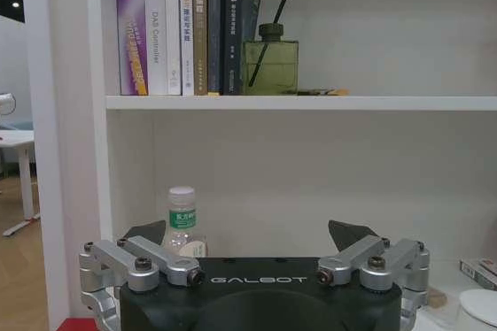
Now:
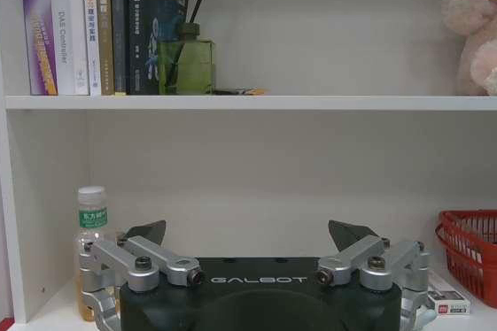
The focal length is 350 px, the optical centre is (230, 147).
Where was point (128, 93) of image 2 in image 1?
[221, 93]
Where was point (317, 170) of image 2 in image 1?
[384, 170]
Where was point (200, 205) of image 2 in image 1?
[266, 205]
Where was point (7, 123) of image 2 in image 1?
[106, 122]
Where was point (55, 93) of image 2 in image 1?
[145, 93]
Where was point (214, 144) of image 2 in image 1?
[282, 144]
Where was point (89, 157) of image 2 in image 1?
[155, 157]
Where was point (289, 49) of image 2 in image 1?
[359, 49]
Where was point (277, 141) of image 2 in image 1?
[345, 141]
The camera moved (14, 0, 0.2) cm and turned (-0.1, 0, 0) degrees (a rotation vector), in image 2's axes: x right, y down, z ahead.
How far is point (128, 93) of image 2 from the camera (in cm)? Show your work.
Match in image 1: (221, 93)
Lens distortion: small
With the camera's turn undone = (221, 93) rotated by (0.1, 0, 0) degrees = (221, 92)
Parallax in x = 221 − 128 = 93 px
Pixels from centre = 221 − 230 = -9 px
Depth = (focal length × move right − pixels from centre × move ahead) / parallax = (350 × 14 − (-9) × 0.2) / 93 = (4900 − (-1.8)) / 93 = 4901.8 / 93 = 52.7 cm
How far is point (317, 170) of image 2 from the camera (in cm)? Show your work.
Match in image 1: (384, 170)
Lens distortion: small
With the camera's turn undone = (384, 170) rotated by (0.1, 0, 0) degrees = (384, 169)
Parallax in x = 384 − 317 = 67 px
Pixels from centre = 384 − 230 = 154 px
Depth = (focal length × move right − pixels from centre × move ahead) / parallax = (350 × 14 − 154 × 0.2) / 67 = (4900 − 30.8) / 67 = 4869.2 / 67 = 72.7 cm
